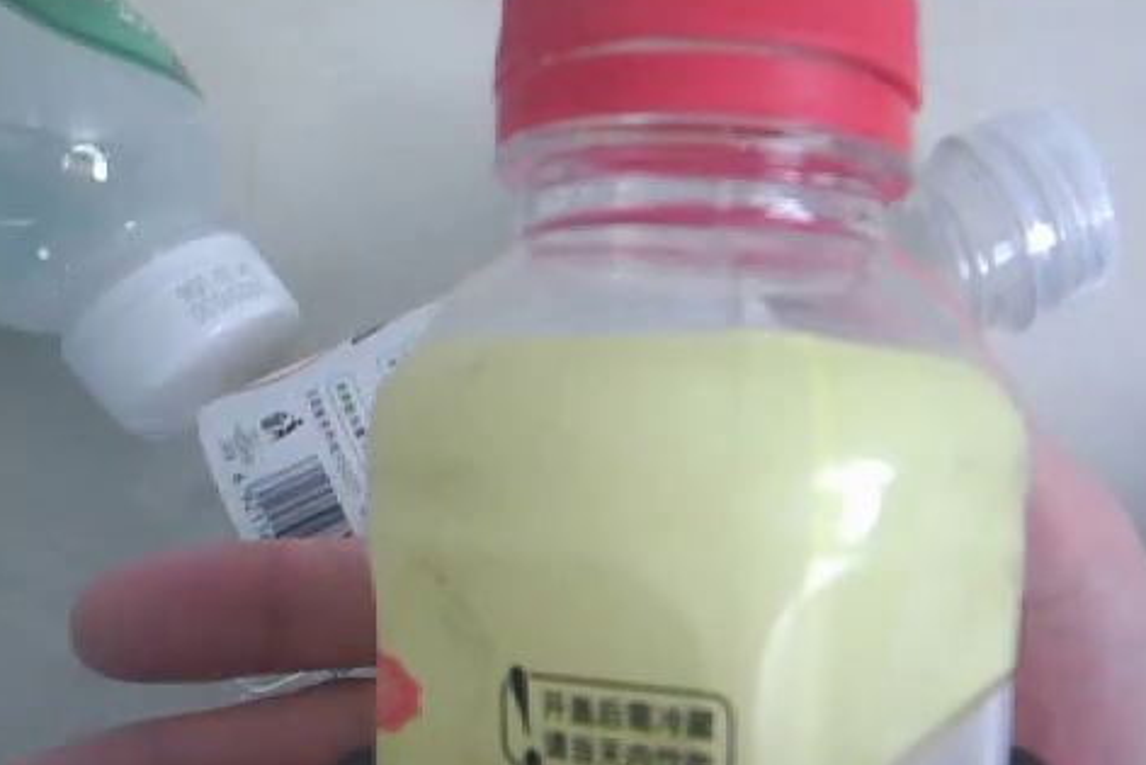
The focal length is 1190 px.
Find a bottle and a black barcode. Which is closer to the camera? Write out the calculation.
Bottle: pixel (695, 533), depth: about 8.1 cm
Black barcode: pixel (294, 503), depth: about 20.2 cm
Depths: 8.1 < 20.2
Answer: bottle
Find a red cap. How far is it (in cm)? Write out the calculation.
Location: (814, 47)
Opposite edges: (498, 60), (918, 60)
Span in pixels = 918 - 498 = 420 px
Real span: about 3.5 cm
Depth = focal length * real span / span in pixels = 1190 * 3.5 / 420 = 9.9 cm
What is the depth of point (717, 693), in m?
0.081
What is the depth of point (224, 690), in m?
0.255
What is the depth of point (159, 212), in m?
0.227
